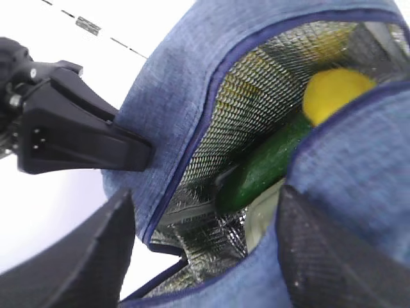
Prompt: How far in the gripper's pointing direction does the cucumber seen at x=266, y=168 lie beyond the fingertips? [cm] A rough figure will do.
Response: Still 13cm.

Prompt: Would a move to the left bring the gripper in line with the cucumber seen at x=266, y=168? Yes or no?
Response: no

